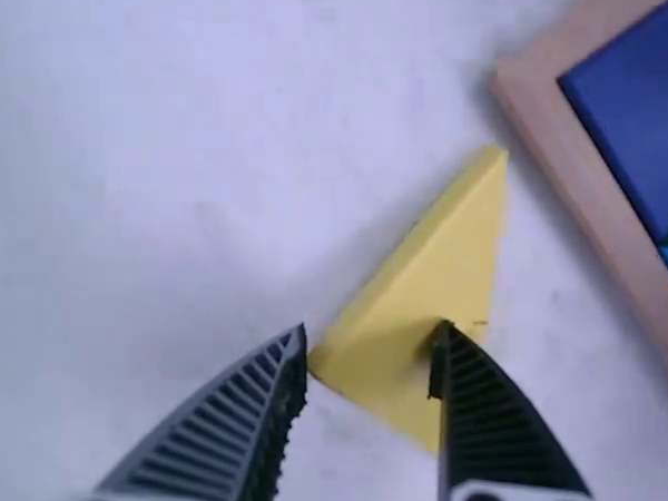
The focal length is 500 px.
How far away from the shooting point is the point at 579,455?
150mm

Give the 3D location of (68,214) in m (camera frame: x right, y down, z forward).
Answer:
(-0.069, -0.009, 0.133)

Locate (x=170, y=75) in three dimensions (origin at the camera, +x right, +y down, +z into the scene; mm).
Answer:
(-39, -42, 120)

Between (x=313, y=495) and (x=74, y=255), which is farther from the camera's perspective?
(x=313, y=495)

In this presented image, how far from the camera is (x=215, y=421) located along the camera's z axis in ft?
0.307

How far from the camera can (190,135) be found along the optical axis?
0.409ft

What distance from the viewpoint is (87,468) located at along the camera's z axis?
160mm

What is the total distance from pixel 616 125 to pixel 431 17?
48 millimetres

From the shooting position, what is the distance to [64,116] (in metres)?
0.125

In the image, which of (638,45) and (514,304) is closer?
(638,45)

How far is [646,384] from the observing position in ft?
0.463

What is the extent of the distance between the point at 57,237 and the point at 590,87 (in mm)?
136

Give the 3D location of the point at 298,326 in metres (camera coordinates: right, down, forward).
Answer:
(-0.008, 0.018, 0.120)

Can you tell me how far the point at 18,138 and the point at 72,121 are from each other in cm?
1.5

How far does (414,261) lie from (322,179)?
0.031 meters

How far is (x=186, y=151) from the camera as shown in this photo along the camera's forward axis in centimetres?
12.6

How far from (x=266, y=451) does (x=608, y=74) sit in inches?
4.13

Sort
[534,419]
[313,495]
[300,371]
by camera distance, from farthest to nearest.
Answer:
[313,495]
[300,371]
[534,419]

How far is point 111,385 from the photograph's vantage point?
0.150m

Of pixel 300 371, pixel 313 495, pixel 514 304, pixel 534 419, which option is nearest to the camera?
pixel 534 419

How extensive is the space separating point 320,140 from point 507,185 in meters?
0.048

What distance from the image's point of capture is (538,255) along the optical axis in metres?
0.130

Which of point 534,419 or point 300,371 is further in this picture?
point 300,371
